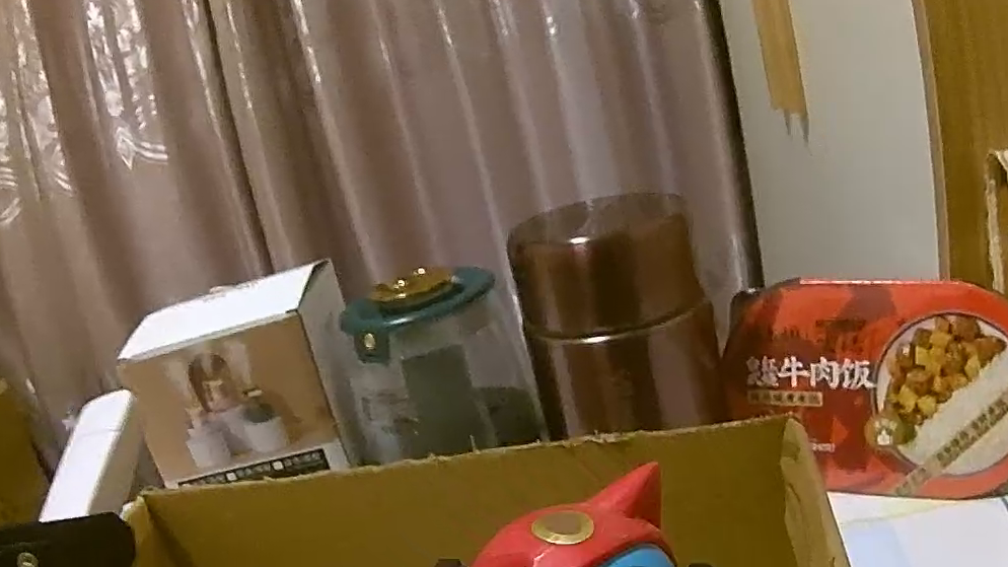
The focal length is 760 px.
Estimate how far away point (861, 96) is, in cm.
60.1
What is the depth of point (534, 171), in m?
1.295
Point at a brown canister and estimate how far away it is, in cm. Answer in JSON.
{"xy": [614, 303], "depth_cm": 41.2}
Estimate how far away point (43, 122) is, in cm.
123.0
